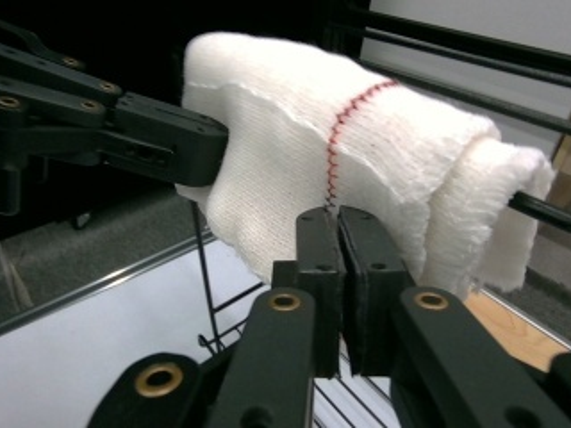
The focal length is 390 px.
Out of point [195, 134] and point [397, 161], closest to the camera is point [397, 161].
Out of point [559, 107] and the cloth located at [323, 134], closest to the camera is the cloth located at [323, 134].
Out of point [125, 209] and point [520, 20], closest to the camera is point [520, 20].
Out of point [389, 323] and point [107, 159], closest to the camera is point [389, 323].
Measured in 3D, the distance from point [195, 134] to the cloth located at [323, 134] is 0.047 meters.
The distance from point [125, 209] to point [389, 323] is 1.592 meters.
